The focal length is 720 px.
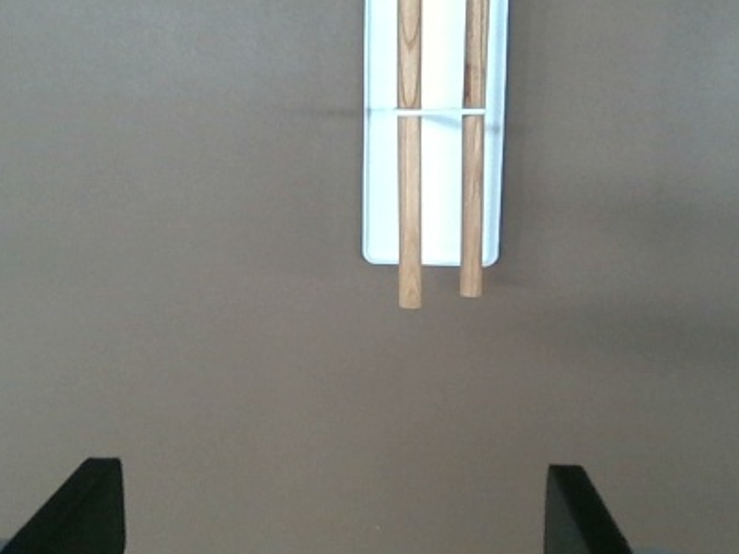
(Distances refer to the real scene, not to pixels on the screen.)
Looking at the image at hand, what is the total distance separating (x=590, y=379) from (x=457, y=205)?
0.604 feet

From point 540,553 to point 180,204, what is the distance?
422mm

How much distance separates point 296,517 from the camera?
2.082ft

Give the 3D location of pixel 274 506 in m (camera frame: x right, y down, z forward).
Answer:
(-0.082, 0.199, 0.634)

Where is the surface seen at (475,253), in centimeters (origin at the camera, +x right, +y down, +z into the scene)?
(6.9, -1.6, 46.7)

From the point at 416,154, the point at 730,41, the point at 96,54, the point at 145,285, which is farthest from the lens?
the point at 145,285

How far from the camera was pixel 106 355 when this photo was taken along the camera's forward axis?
0.613 meters

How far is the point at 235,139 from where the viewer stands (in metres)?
0.562

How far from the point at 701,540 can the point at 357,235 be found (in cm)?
38.7

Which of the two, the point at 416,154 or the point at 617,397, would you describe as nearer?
the point at 416,154

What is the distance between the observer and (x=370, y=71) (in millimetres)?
539

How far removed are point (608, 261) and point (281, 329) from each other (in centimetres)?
26.9

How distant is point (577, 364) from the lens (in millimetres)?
582

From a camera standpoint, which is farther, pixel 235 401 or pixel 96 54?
pixel 235 401

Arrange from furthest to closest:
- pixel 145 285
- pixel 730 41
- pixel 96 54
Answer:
pixel 145 285 > pixel 96 54 > pixel 730 41

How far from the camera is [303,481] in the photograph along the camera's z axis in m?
0.626

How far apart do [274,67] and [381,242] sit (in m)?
0.160

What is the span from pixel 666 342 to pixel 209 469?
39.7 centimetres

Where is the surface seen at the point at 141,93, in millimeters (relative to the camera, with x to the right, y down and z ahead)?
(-180, -145, 559)

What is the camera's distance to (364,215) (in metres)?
0.564

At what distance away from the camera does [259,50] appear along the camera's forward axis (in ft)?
1.788

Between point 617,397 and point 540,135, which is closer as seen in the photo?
point 540,135

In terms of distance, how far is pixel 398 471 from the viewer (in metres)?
0.617
